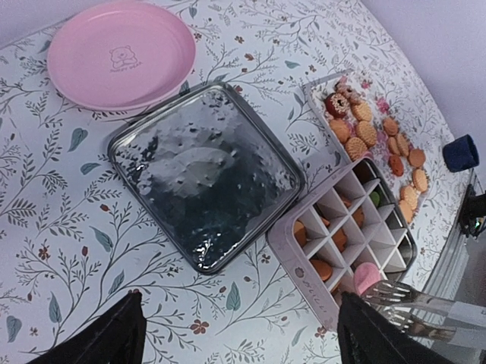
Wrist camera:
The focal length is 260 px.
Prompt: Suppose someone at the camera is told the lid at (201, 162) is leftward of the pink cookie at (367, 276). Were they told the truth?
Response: Yes.

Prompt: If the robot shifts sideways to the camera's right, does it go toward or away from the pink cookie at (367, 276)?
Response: Toward.

